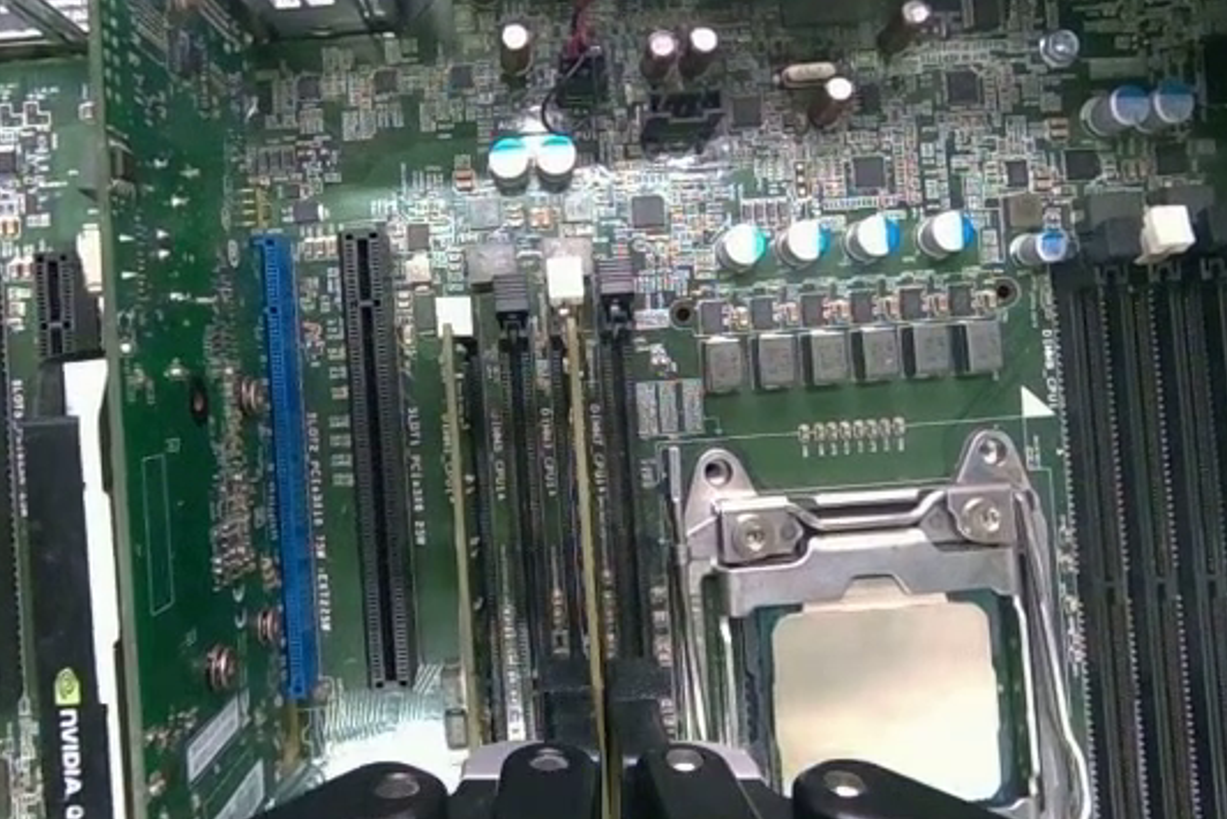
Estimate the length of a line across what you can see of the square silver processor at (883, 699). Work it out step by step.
Physical size ≈ 4.4 cm
Opposite edges: (773, 704), (999, 695)
Size in the image = √((999 − 773)² + (704 − 695)²) = 226 px
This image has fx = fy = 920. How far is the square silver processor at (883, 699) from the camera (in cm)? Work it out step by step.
Distance = focal length × physical size ÷ size in the image = 920 × 4.4 ÷ 226 = 17.9 cm
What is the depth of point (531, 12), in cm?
18.7
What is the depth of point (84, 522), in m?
0.117
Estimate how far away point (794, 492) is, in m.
0.183
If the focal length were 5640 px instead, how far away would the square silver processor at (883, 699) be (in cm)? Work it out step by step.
Distance = focal length × physical size ÷ size in the image = 5640 × 4.4 ÷ 226 = 109.8 cm
